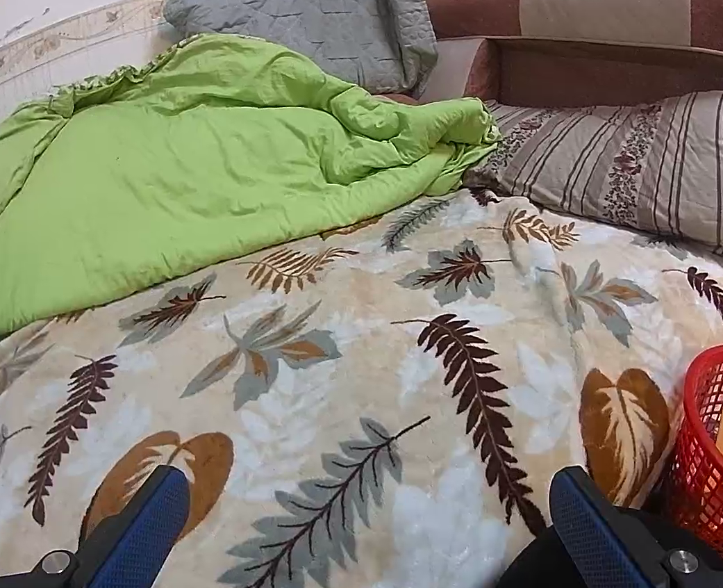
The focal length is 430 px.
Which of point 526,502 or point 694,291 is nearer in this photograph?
point 526,502

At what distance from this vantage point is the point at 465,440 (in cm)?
28.0

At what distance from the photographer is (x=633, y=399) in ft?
0.969

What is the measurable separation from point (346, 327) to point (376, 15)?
3.069 feet

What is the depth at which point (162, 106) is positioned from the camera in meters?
0.790

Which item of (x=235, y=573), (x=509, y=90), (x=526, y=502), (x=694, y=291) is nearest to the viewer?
(x=235, y=573)

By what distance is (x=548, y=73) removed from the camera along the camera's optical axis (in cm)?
86.9

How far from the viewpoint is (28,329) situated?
1.671ft

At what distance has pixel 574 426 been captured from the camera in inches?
10.95

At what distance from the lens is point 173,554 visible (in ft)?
0.695

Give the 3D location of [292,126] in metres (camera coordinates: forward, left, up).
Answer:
(0.798, 0.136, 0.334)

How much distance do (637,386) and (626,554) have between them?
309 mm

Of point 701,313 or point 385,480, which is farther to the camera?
point 701,313

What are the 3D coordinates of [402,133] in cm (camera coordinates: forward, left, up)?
(77.6, -7.6, 30.9)

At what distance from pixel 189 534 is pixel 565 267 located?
1.621ft

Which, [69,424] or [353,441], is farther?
[69,424]

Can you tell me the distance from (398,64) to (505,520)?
1.095m

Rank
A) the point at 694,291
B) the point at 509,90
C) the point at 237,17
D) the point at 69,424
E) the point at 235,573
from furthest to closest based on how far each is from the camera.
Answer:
1. the point at 509,90
2. the point at 237,17
3. the point at 694,291
4. the point at 69,424
5. the point at 235,573

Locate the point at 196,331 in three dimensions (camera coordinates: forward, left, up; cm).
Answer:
(46.4, 18.9, -3.9)

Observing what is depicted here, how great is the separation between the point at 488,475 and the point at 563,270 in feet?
1.067

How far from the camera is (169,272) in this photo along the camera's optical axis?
60.7 centimetres

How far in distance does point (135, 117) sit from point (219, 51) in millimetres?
224

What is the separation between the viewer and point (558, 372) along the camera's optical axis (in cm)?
32.6
